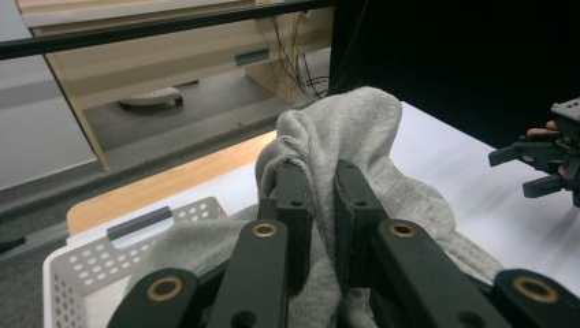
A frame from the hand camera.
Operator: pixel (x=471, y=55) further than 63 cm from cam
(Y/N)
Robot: Y.
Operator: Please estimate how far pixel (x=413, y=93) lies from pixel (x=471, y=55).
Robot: About 34 cm.
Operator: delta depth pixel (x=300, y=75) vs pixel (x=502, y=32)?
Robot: About 98 cm.
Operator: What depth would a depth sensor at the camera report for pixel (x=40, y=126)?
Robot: About 128 cm.
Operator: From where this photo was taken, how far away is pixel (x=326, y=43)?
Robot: About 190 cm.
